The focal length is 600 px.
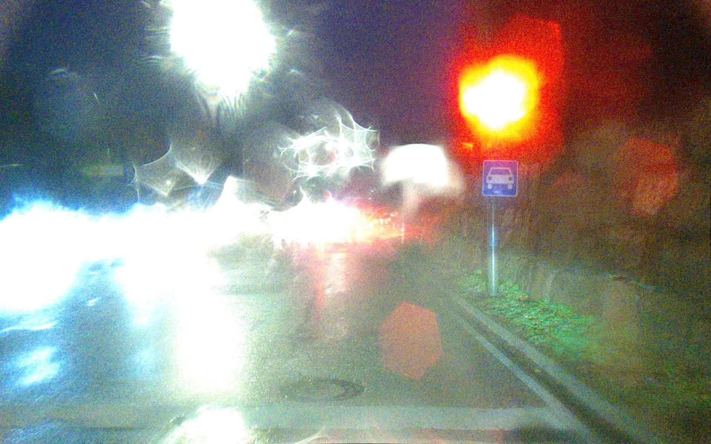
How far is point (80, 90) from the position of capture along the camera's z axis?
62.6ft

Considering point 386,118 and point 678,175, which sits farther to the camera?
point 386,118

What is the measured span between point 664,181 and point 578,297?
2272 millimetres

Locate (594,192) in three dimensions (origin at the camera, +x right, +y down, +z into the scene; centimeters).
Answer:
(302, -32, 774)

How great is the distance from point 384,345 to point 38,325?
15.3ft

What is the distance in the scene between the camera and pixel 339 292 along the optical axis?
11.9 m

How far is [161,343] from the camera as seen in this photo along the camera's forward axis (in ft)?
23.5

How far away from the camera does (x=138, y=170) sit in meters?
19.6

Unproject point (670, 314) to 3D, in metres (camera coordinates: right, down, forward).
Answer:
(2.97, 0.88, 5.75)

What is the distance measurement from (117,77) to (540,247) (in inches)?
583

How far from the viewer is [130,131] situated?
19562 millimetres

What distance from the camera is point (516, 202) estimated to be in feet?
41.0

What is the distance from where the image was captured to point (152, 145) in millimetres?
19779

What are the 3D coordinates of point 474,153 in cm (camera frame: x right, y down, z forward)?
(199, -110, 1055)

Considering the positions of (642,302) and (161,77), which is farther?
(161,77)

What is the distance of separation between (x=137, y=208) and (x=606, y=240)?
53.2ft

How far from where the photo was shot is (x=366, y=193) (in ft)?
234

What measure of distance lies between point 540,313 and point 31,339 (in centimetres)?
646

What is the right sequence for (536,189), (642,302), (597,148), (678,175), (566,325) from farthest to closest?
1. (536,189)
2. (597,148)
3. (566,325)
4. (642,302)
5. (678,175)

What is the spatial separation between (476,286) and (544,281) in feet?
9.57

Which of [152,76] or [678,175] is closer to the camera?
[678,175]

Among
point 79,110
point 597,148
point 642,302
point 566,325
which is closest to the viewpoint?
point 642,302

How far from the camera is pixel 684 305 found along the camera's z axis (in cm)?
551
